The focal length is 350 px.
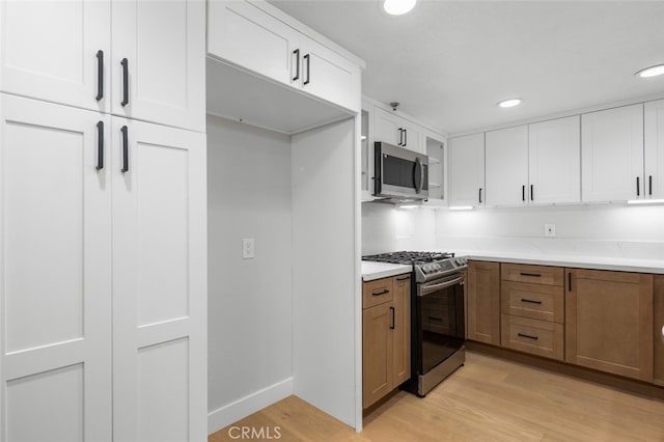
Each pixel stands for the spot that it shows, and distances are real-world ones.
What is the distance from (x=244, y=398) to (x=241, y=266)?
0.84 meters

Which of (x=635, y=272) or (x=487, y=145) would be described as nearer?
(x=635, y=272)

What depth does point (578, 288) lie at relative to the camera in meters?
2.70

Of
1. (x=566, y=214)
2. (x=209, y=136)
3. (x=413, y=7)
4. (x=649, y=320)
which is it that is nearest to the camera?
(x=413, y=7)

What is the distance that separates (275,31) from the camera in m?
1.60

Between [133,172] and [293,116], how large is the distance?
1.16m

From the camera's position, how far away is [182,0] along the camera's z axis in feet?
4.17

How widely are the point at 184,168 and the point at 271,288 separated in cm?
127

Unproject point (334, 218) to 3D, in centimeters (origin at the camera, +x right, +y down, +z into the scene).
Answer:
(2, -2, 220)

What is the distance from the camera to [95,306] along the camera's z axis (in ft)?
3.61

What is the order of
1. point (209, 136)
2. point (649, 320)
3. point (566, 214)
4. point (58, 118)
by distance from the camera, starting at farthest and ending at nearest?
point (566, 214) → point (649, 320) → point (209, 136) → point (58, 118)

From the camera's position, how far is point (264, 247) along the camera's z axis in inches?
91.4

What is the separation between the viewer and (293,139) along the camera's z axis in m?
2.48

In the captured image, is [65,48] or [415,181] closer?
[65,48]

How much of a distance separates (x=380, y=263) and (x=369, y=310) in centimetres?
56

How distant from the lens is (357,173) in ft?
6.88

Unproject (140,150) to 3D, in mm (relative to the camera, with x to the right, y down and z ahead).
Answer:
(-654, -239, 1185)

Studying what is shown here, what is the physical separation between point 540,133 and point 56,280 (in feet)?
11.9

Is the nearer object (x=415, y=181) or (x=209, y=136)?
(x=209, y=136)

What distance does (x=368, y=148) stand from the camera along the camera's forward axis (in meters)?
2.59

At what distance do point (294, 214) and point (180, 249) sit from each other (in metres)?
1.24

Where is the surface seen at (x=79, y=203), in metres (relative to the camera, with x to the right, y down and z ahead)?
(-0.78, -0.05, 1.07)

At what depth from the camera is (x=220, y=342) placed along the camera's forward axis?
2.09m
